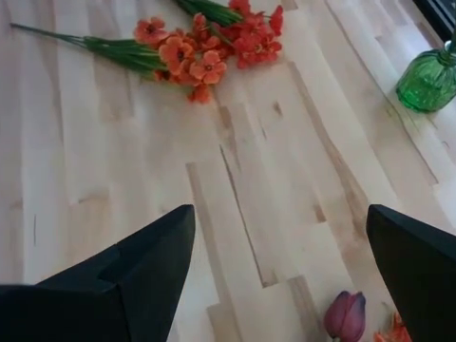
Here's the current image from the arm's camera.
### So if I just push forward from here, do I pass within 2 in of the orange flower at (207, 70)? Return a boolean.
False

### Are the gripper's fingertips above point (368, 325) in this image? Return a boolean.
True

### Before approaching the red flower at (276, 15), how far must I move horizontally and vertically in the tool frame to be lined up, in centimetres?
right by 1.3, up by 10.3

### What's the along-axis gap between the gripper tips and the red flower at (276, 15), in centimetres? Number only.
37.0

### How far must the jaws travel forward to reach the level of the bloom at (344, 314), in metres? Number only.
0.113

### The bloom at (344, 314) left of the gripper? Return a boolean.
False

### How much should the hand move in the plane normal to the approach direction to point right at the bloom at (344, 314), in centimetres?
right by 6.5, down by 16.2

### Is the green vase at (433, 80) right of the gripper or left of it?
right

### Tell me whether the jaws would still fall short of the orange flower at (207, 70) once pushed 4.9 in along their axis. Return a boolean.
True

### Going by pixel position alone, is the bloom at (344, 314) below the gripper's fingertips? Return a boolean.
True

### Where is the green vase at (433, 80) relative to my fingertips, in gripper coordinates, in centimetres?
right by 19.2, up by 2.6, forward by 27.4

